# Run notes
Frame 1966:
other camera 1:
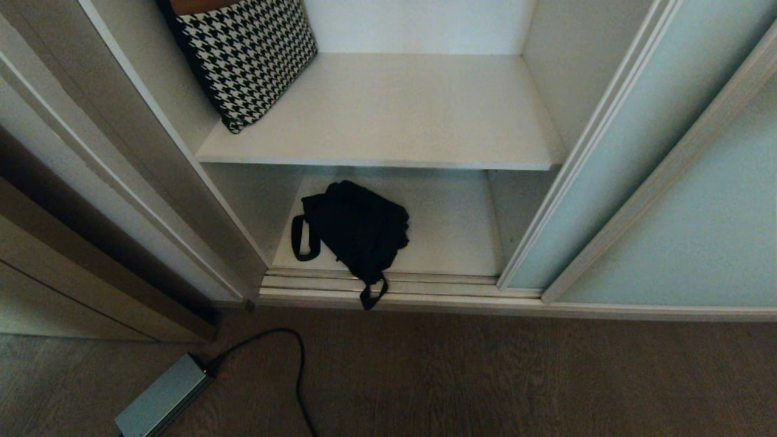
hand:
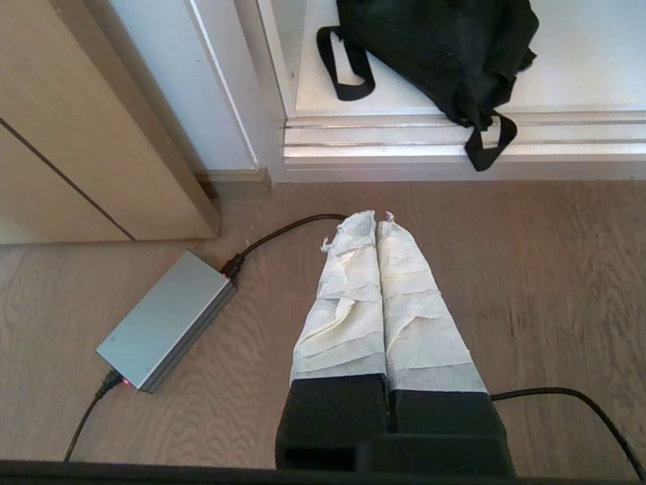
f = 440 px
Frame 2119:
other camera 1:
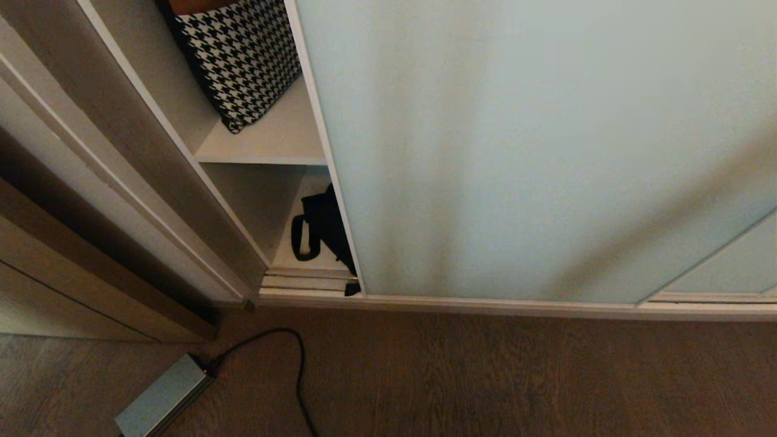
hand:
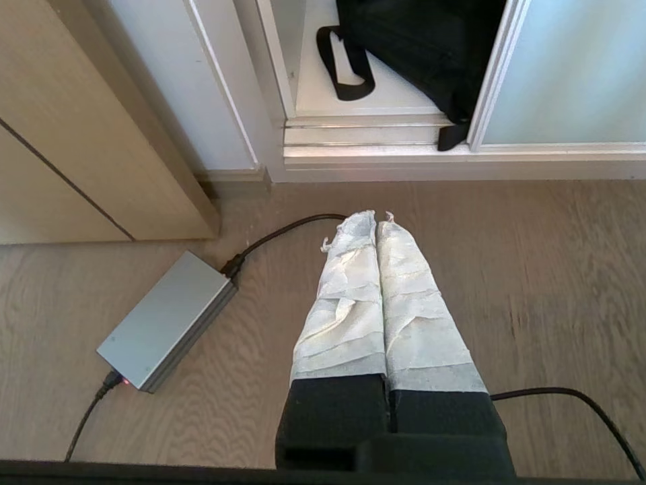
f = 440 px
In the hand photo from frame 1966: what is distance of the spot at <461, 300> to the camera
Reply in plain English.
Somewhere near 74.2 centimetres.
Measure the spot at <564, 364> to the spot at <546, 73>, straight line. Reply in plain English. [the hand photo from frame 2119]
44.4 centimetres or so.
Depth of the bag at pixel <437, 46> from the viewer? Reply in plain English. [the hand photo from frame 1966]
Its depth is about 77.1 centimetres.
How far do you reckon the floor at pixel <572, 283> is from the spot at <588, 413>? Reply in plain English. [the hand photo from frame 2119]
Roughly 21.0 centimetres.
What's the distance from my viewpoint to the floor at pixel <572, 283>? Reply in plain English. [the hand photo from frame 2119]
I'd estimate 73.6 centimetres.
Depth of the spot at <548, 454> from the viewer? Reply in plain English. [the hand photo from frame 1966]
That's 62.8 centimetres.
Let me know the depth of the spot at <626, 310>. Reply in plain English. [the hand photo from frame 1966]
Its depth is about 70.7 centimetres.
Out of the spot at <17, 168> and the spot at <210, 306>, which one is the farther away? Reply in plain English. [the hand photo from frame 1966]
I'd go with the spot at <210, 306>.
